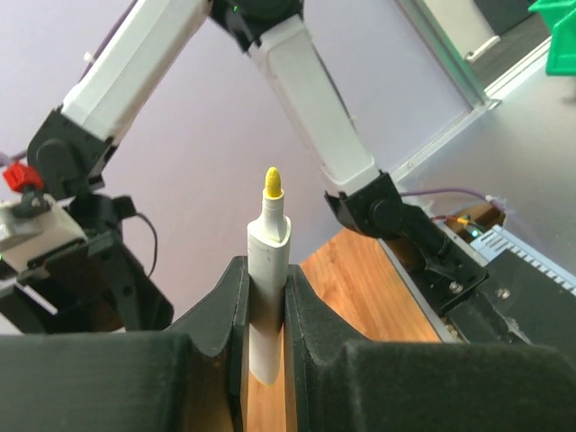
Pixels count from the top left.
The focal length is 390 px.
depth offset the spot at [148, 193] relative to the spot at [161, 18] (cm) = 42.3
depth offset the spot at [391, 169] relative to the spot at [63, 291] (cm) = 47.9
the spot at [148, 193] / the spot at [63, 291] distance (cm) = 48.8
